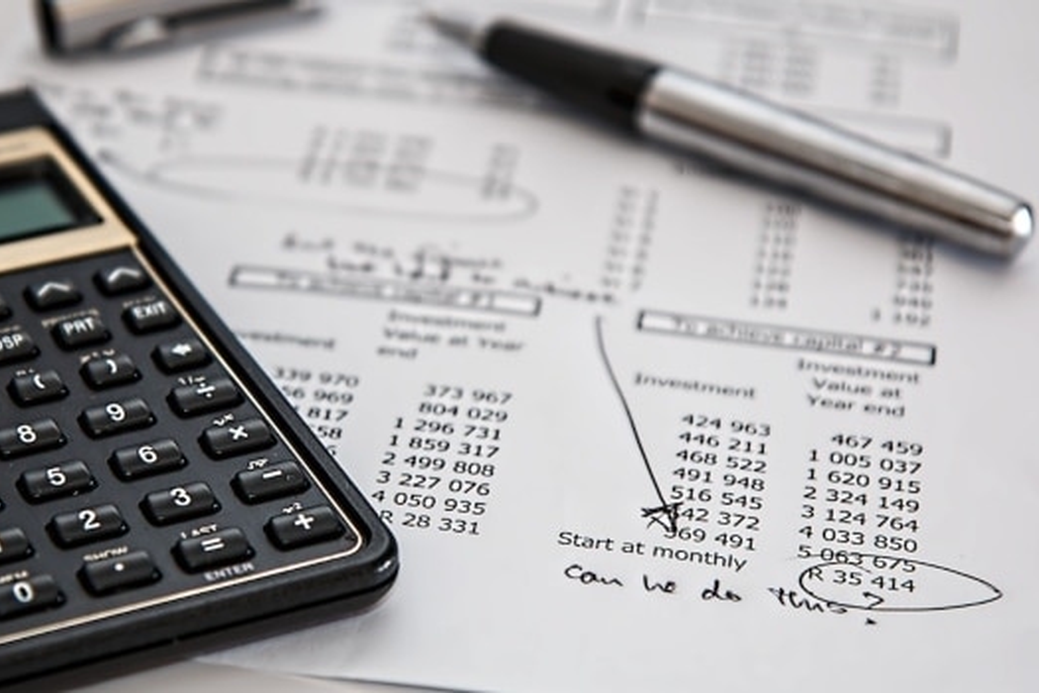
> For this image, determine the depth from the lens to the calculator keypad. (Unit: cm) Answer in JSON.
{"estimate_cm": 46.8}
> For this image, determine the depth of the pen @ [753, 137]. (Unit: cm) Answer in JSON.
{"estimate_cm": 56.3}
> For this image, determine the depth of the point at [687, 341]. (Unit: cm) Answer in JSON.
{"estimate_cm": 52.2}
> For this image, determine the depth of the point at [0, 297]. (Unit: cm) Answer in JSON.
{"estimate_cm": 50.1}
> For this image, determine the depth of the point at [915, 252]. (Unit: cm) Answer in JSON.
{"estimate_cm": 54.6}
